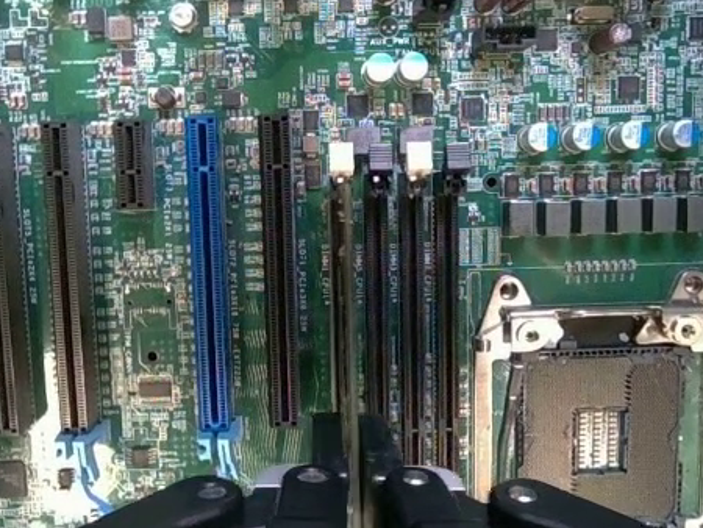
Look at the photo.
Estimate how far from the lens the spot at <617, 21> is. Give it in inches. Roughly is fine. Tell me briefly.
Seen from the camera, the spot at <617, 21> lies at a depth of 7 inches.
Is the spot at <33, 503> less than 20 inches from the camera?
yes
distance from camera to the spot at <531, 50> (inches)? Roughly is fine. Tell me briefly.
The range from the camera to the spot at <531, 50> is 7 inches.
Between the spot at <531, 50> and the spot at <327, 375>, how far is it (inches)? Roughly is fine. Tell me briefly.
The estimated distance from the spot at <531, 50> to the spot at <327, 375> is 4 inches.
